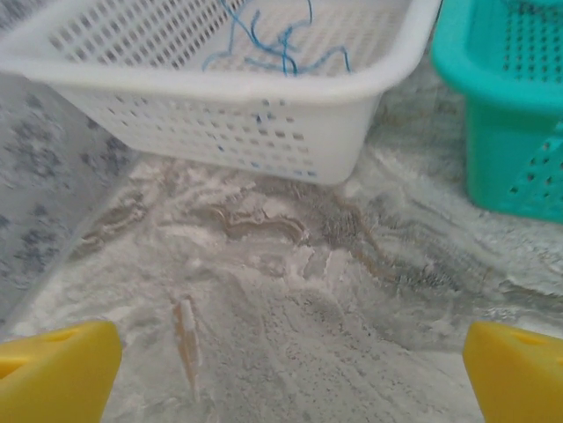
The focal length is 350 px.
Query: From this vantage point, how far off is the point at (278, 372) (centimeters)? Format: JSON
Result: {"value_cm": 17.2}
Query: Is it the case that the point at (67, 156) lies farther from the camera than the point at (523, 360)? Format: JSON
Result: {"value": true}
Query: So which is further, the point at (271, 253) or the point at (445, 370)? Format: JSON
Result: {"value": "point at (271, 253)"}
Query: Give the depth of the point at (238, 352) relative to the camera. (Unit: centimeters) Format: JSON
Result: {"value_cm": 18.2}
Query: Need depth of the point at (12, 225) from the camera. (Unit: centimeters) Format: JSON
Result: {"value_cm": 26.8}
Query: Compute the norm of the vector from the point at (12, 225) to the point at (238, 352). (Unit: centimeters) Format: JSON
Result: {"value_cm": 21.8}
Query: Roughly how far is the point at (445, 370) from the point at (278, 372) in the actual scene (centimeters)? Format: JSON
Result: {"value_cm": 8.0}
